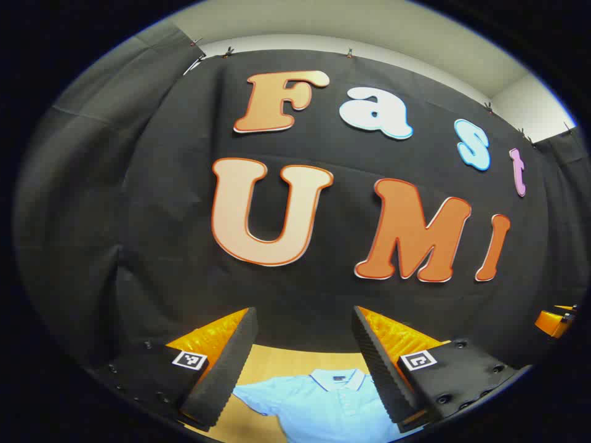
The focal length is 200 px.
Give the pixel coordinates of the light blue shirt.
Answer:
[330, 406]

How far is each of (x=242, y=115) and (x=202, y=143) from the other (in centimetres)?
16.3

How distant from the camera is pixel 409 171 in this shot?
1.524 feet

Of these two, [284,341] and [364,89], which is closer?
[364,89]

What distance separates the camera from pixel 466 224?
44.0 centimetres

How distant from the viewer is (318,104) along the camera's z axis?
0.496 metres

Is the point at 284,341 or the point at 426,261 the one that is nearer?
the point at 426,261

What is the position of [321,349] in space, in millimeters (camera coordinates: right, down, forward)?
(86, 511, 554)

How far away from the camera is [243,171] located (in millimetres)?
521

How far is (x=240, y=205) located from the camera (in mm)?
526

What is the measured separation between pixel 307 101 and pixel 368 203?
394mm

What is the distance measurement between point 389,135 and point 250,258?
0.561 meters

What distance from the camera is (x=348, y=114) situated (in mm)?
481

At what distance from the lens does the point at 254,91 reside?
512 mm

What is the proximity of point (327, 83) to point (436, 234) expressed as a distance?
2.055ft

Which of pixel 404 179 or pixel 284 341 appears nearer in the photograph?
pixel 404 179

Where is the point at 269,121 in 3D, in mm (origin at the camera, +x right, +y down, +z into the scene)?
(-81, -337, 514)

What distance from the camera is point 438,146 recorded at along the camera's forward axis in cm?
44.1
